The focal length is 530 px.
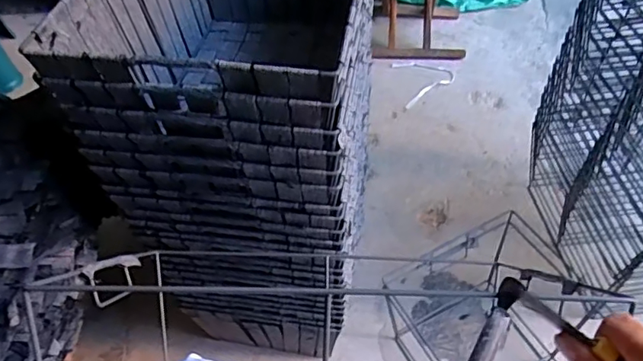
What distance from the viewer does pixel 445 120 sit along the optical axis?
130.2 centimetres

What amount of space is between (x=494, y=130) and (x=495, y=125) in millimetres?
20

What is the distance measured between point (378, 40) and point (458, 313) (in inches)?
32.39

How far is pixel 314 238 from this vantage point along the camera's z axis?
0.58m

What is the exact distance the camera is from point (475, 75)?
4.670 ft

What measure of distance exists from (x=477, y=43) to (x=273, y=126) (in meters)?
1.23

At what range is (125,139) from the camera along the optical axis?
0.48 metres

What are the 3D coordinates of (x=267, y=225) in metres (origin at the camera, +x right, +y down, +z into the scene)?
(-0.059, 0.048, 0.568)

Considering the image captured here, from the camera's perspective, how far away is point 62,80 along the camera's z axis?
0.44 metres

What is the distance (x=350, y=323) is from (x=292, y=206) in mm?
483

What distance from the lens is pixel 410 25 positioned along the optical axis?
155.5 centimetres

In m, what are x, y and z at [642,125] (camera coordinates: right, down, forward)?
(0.468, -0.081, 0.766)

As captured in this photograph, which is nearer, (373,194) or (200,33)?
(200,33)

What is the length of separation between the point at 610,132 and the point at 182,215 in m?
0.66

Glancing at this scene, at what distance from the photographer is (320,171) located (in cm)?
47.9

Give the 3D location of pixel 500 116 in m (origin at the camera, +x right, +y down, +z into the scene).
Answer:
(0.441, -0.158, 1.294)

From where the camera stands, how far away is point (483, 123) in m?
1.28

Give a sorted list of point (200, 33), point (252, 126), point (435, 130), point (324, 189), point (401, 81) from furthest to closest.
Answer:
1. point (401, 81)
2. point (435, 130)
3. point (200, 33)
4. point (324, 189)
5. point (252, 126)

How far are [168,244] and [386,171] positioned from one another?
0.65m

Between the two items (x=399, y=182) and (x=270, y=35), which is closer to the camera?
(x=270, y=35)

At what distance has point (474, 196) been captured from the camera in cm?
114.1

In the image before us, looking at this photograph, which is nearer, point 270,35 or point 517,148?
point 270,35

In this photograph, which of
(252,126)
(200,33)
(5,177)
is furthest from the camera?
(200,33)
